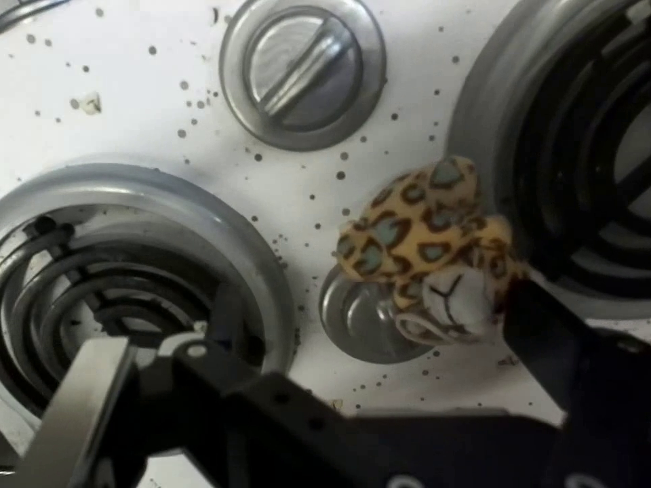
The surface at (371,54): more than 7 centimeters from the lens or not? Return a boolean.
true
